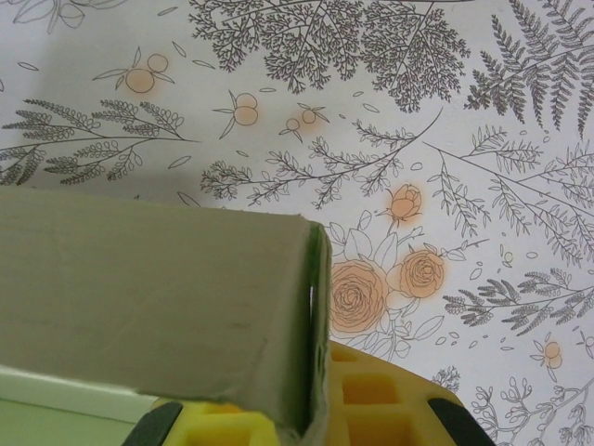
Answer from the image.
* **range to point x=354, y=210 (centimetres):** 18
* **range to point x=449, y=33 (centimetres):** 19
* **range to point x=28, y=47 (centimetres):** 15
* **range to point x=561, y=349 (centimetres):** 22
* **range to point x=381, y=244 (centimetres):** 19
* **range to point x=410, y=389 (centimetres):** 7
